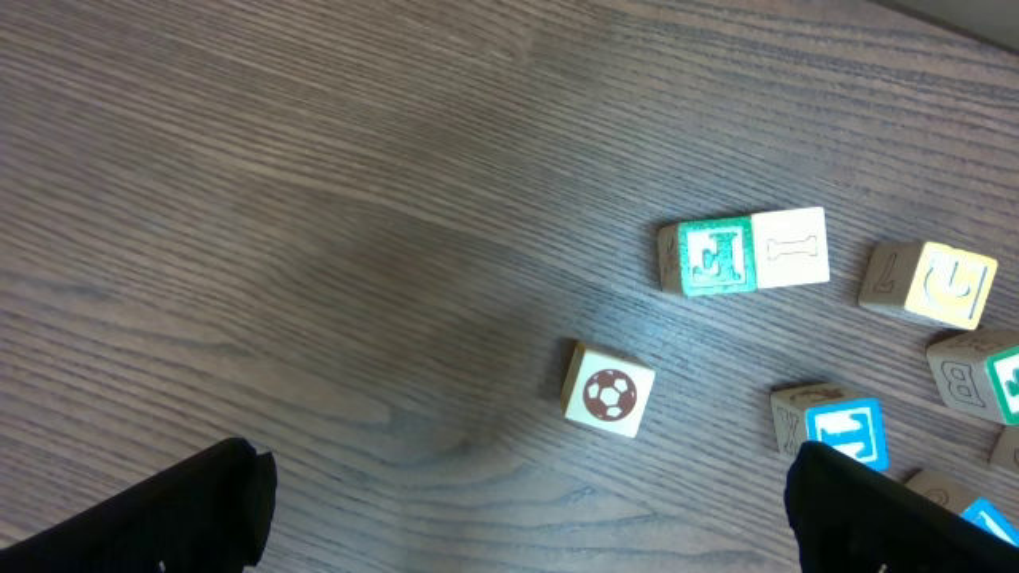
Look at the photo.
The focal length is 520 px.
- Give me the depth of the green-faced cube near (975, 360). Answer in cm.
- Roughly 21.3 centimeters.
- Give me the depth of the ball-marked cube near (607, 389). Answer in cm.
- Roughly 21.1 centimeters.
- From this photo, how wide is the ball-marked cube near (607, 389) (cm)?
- About 3.3 centimeters across.
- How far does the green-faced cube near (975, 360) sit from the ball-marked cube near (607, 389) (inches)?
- That's roughly 6.1 inches.
